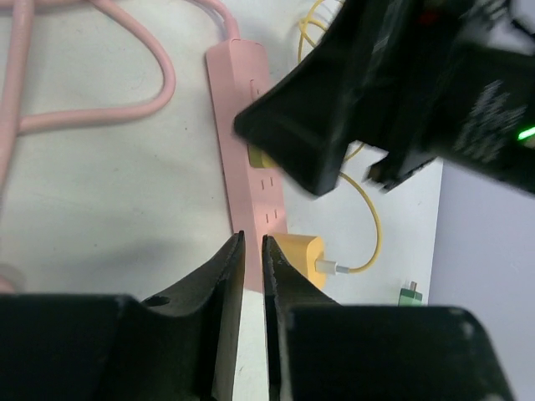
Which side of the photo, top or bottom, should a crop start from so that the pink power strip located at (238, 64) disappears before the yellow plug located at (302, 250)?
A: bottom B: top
B
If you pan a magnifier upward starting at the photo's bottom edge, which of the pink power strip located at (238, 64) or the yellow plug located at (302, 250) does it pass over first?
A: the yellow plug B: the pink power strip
A
